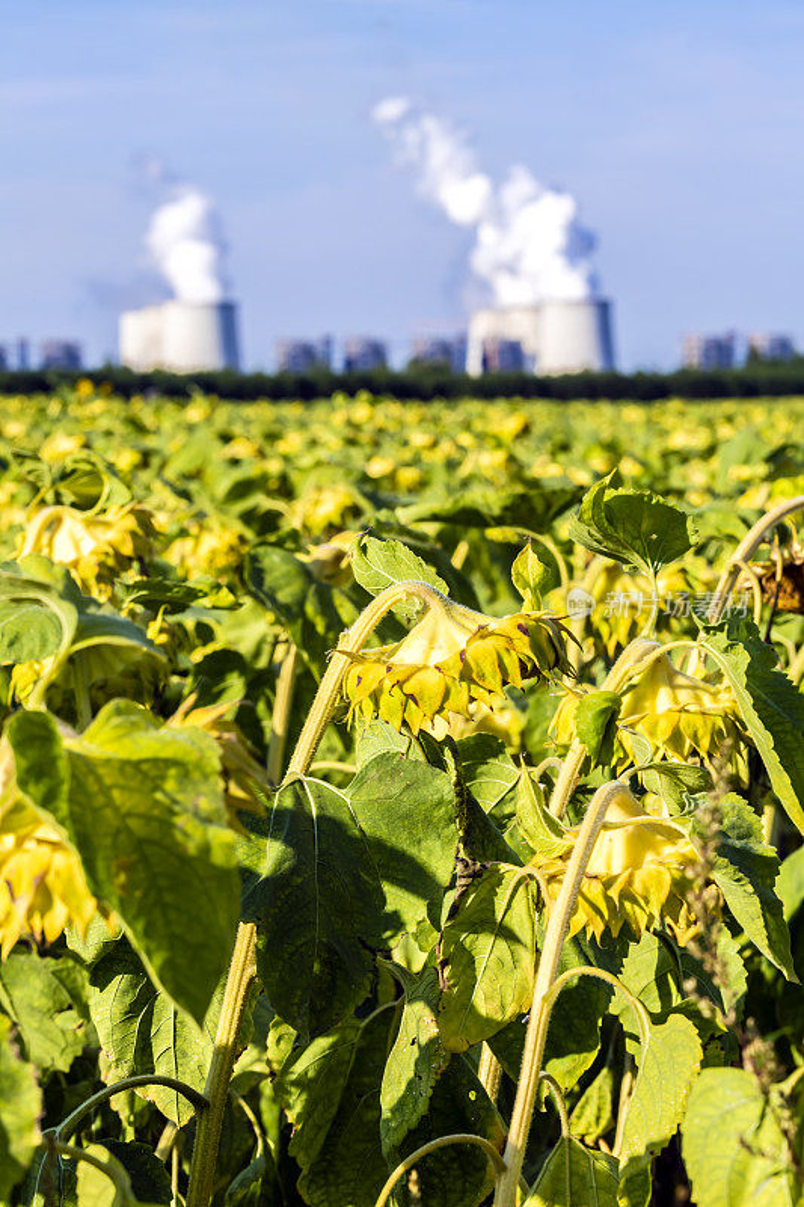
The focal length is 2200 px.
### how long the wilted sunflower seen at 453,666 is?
roughly 0.2m

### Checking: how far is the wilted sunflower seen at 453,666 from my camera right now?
roughly 1.9m

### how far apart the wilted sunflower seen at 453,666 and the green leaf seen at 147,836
roughly 0.5m

